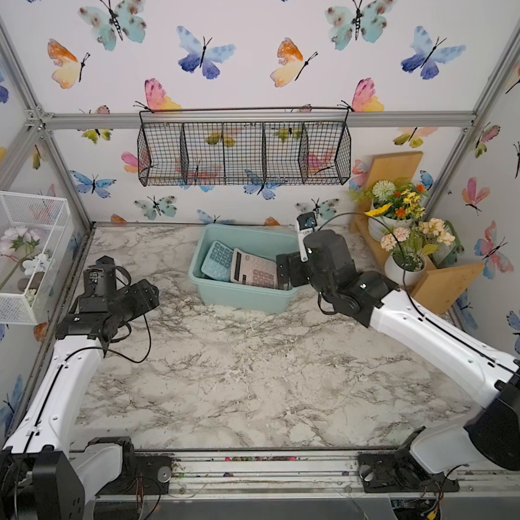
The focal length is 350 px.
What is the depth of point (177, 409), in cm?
84.3
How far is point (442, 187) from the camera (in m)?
1.11
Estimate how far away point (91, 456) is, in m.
0.58
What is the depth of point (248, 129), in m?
0.96
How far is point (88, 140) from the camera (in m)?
1.02
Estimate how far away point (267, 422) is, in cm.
82.6
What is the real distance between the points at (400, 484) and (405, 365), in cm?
28.4
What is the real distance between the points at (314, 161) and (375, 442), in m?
0.75
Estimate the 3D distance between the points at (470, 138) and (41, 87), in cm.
116.7
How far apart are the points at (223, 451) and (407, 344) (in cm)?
49.6
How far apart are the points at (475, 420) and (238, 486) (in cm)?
50.0
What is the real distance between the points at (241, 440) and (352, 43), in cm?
96.6
